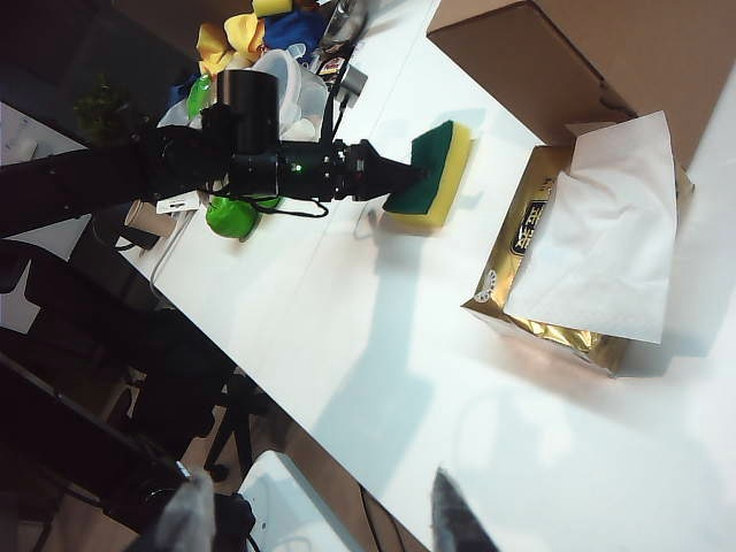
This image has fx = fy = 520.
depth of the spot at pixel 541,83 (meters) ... 0.320
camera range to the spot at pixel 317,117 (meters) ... 0.861
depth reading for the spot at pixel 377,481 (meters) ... 0.447
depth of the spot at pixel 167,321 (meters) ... 1.869
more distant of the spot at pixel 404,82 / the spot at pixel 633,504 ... spot at pixel 404,82
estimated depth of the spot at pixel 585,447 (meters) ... 0.327
